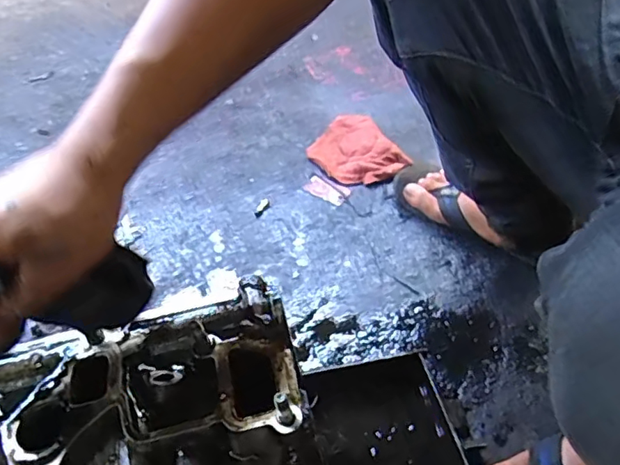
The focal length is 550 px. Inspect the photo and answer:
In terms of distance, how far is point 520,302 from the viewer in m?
0.714

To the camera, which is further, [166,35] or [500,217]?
[500,217]

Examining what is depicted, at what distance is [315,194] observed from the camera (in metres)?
0.862

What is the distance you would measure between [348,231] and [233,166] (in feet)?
0.774

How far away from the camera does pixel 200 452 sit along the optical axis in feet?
1.111

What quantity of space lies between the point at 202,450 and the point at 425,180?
580 mm

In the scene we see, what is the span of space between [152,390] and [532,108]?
0.375 m

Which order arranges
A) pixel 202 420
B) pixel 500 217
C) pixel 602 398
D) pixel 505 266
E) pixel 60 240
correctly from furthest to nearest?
pixel 505 266 → pixel 500 217 → pixel 202 420 → pixel 60 240 → pixel 602 398

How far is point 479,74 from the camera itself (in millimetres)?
471

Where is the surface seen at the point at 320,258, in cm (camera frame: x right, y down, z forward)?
(1.5, 3.7, 77.2)

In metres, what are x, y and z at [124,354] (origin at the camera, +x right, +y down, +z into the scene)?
(-0.126, 0.083, 0.374)

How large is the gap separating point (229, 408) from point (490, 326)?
1.482 feet

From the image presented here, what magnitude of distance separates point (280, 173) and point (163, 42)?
59.6 centimetres

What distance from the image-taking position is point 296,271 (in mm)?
758

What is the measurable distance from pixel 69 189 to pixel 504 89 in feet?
1.173

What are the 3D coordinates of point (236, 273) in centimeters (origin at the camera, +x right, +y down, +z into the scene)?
(-10.3, 5.8, 76.3)

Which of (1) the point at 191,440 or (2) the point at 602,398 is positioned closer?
(2) the point at 602,398

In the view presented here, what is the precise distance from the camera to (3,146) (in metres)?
0.969

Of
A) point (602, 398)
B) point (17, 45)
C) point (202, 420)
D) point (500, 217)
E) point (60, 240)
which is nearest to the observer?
point (602, 398)

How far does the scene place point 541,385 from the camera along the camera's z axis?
626 millimetres

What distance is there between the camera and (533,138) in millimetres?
496

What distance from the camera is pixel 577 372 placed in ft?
0.755
